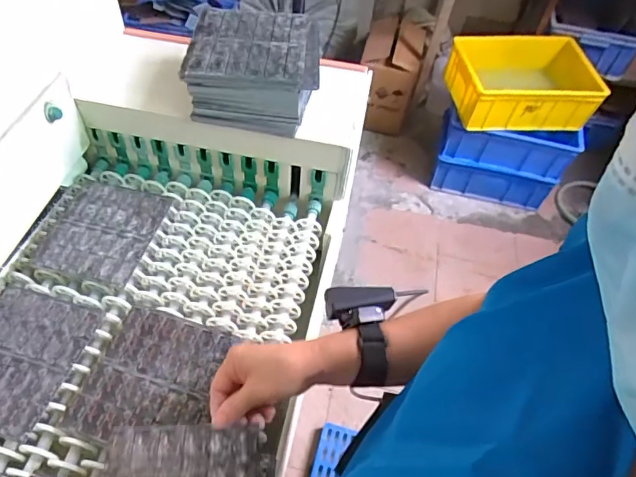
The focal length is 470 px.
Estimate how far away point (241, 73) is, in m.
0.641
